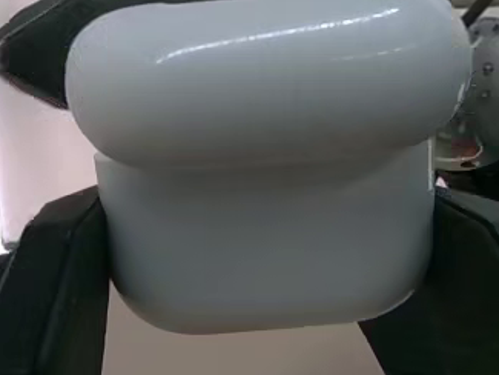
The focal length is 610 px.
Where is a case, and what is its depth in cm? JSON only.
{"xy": [267, 180], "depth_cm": 8.7}
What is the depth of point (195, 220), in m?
0.09
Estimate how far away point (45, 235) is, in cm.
8.2
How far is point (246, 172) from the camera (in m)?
0.09
